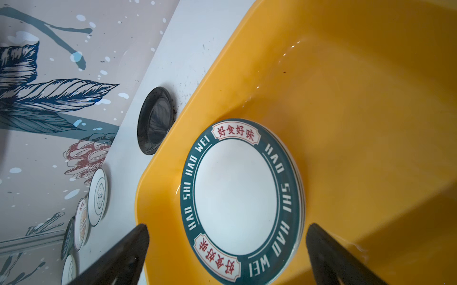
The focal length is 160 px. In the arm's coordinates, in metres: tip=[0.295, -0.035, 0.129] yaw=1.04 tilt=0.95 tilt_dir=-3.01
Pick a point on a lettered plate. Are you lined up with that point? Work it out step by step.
Lettered plate: at (235, 197)
Spot straight below the gripper: (282, 210)
Error right in the image ≈ -0.068 m
Error up in the image ≈ 0.007 m
Image right, in the arm's axes = (cos(yaw), sin(yaw)) = (cos(1.04), sin(1.04)) = (0.506, 0.862)
Image up, in the arm's axes = (-sin(yaw), cos(yaw)) = (-0.862, 0.506)
Move = error right × image right + error up × image up = -0.068 × (0.506, 0.862) + 0.007 × (-0.862, 0.506) = (-0.040, -0.055) m
Target = tip + move = (0.295, -0.035) + (-0.040, -0.055) = (0.255, -0.090) m
Distance to move = √((-0.040)² + (-0.055)²) = 0.068 m
Lined up (within 0.02 m)? 0.068 ≥ 0.02, so no
